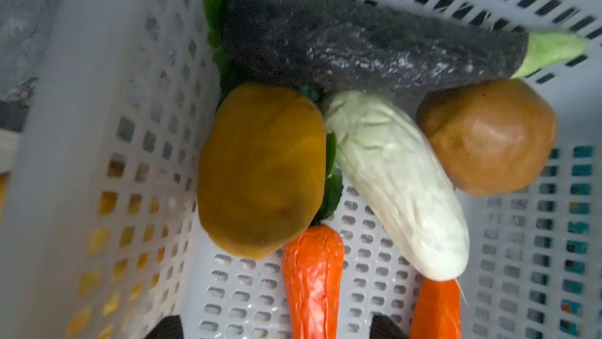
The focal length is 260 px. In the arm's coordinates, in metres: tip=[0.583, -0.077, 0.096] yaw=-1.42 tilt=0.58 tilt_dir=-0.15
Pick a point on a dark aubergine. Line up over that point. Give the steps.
Dark aubergine: at (299, 36)
Spot straight below the gripper: (253, 279)
Gap right in the image ≈ 0.012 m
Gap up in the image ≈ 0.110 m
Image right, in the arm's axes = (cos(yaw), sin(yaw)) = (cos(-1.42), sin(-1.42)) = (0.150, -0.989)
Image up, in the arm's axes = (-sin(yaw), cos(yaw)) = (0.989, 0.150)
Move = gap right × image right + gap up × image up = 0.012 × (0.150, -0.989) + 0.110 × (0.989, 0.150) = (0.111, 0.005) m
Target = tip + move = (0.583, -0.077) + (0.111, 0.005) = (0.694, -0.072) m
Distance to move = √(0.111² + 0.005²) = 0.111 m
Lined up to begin with (within 0.02 m)? 0.111 ≥ 0.02, so no
